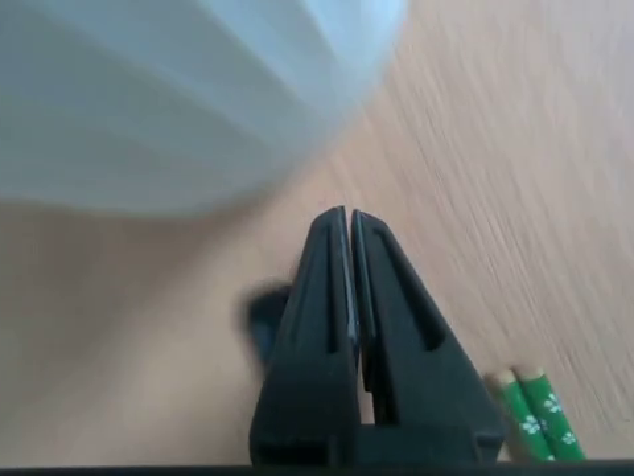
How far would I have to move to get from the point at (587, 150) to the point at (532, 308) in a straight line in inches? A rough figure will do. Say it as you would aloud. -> Two inches
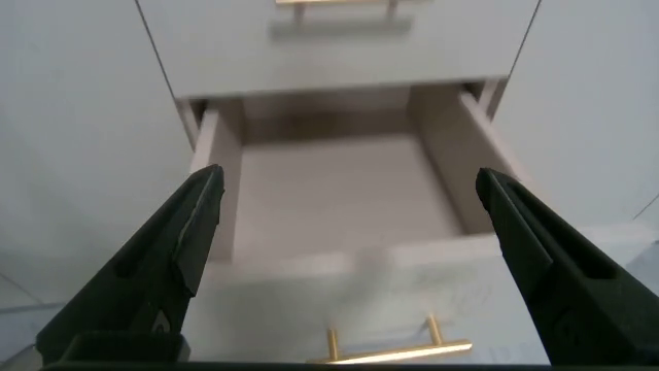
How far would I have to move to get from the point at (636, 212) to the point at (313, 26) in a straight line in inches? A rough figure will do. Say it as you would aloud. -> Twenty-three inches
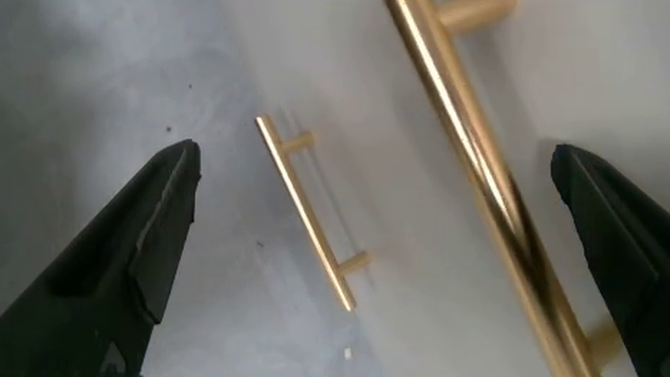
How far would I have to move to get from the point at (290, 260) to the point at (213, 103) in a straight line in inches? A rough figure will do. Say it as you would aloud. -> Eight inches
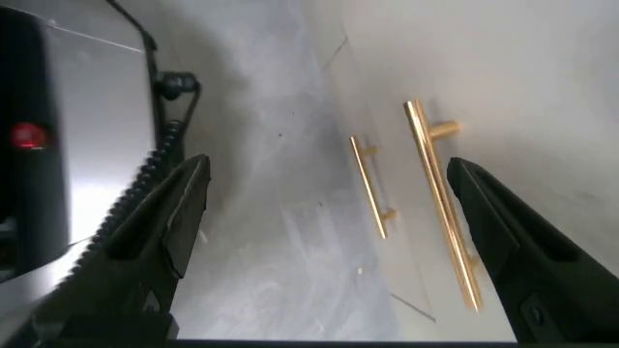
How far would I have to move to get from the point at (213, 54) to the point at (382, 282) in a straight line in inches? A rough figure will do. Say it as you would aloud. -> Twenty-three inches
